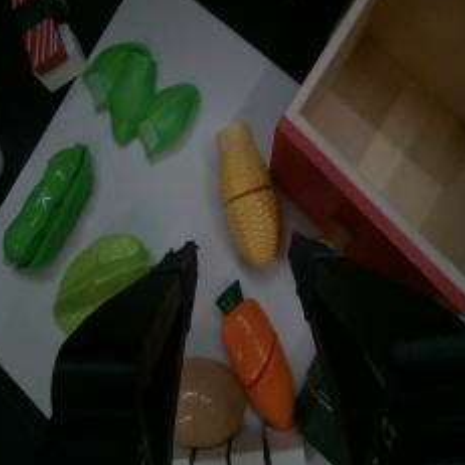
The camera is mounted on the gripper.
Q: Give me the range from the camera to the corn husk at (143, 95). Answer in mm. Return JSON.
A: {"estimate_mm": 256}
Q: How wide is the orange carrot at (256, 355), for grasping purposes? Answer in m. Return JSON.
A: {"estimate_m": 0.031}
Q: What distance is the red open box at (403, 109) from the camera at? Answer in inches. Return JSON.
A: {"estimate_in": 9.7}
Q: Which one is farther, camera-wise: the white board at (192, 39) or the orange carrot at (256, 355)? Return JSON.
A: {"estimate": "white board"}
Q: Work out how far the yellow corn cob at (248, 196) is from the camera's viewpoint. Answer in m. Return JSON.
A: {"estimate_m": 0.213}
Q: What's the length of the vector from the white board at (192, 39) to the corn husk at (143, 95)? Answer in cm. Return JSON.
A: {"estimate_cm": 5.8}
